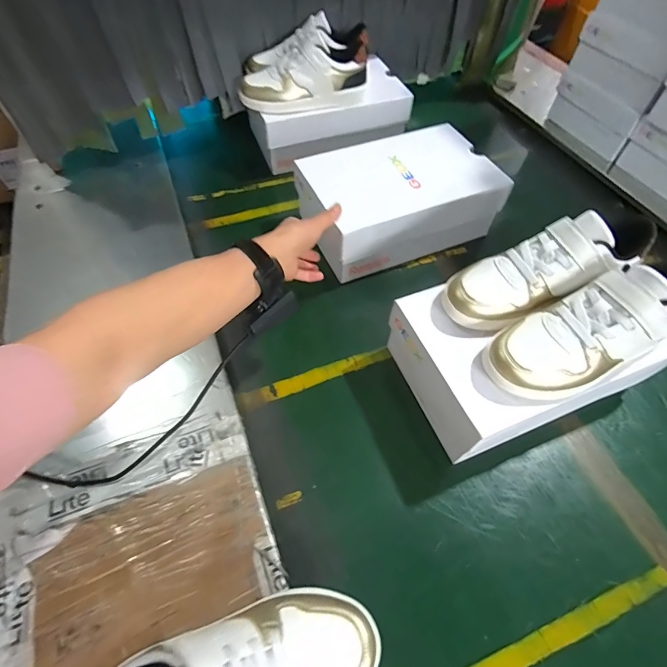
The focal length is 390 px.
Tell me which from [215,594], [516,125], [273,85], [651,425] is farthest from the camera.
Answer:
[516,125]

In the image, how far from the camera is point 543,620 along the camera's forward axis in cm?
39.2

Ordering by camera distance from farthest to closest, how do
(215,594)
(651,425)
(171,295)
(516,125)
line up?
1. (516,125)
2. (651,425)
3. (215,594)
4. (171,295)

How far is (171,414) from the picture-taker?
0.481m

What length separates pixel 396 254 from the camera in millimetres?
628

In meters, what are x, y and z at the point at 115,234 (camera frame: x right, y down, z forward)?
(-0.372, -0.170, 0.667)

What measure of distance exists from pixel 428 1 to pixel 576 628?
1065mm

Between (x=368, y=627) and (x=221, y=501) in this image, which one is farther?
(x=221, y=501)

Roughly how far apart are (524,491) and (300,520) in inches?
10.39

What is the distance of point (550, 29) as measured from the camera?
5.867ft

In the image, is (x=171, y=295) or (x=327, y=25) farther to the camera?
(x=327, y=25)

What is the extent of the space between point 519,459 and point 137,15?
860 millimetres

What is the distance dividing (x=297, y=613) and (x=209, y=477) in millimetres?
166

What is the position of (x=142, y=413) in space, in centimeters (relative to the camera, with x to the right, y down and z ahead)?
(-23.4, 9.8, 47.8)

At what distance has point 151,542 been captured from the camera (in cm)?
39.8

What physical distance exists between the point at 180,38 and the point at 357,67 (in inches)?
12.05

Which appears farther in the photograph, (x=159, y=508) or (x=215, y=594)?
(x=159, y=508)

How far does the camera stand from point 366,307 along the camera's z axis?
2.084 ft

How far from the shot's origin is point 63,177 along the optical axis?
72.6 centimetres

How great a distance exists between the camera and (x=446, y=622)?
387mm

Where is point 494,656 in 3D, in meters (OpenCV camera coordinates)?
(0.155, 0.312, 0.377)

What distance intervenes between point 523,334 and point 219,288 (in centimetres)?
30.4

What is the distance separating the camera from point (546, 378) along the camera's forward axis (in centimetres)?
38.3
